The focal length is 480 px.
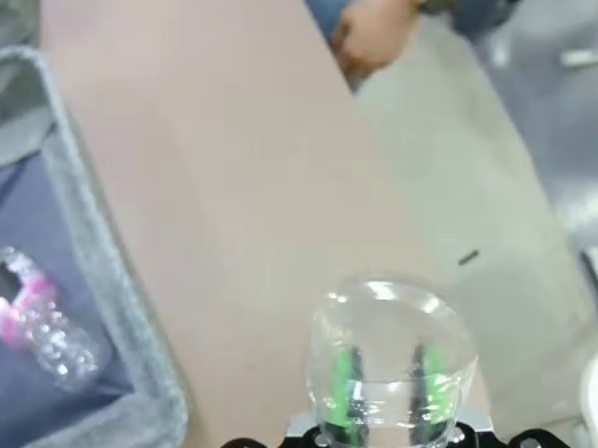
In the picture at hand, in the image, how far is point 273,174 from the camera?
1.317 ft

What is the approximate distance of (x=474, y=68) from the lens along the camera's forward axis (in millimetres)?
1778

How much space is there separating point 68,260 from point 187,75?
18.5 cm

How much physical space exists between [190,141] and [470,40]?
69.33 inches

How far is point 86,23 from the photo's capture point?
401 mm

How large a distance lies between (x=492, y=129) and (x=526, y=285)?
59.6cm

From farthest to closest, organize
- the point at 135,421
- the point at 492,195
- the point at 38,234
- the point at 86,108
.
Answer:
1. the point at 492,195
2. the point at 86,108
3. the point at 38,234
4. the point at 135,421

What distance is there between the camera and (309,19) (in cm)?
45.8

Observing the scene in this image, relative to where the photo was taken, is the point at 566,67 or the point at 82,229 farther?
the point at 566,67

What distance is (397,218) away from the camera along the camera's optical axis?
0.418m

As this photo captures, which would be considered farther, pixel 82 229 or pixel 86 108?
pixel 86 108

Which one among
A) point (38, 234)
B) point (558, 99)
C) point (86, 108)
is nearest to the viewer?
point (38, 234)

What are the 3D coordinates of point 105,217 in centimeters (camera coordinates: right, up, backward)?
(-14.9, 0.7, -35.7)

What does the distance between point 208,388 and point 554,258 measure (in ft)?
5.148

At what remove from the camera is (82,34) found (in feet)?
1.300

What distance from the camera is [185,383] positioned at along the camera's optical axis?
33.7 cm

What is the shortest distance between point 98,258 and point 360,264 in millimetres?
205

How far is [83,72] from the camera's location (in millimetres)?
387

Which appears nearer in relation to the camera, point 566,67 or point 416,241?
point 416,241

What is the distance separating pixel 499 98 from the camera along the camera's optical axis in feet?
5.776

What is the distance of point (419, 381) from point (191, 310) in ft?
0.880

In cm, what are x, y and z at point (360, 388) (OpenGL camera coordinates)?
(1.4, -3.9, -11.2)

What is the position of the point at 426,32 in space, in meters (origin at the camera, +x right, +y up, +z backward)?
(0.480, 0.755, -1.779)
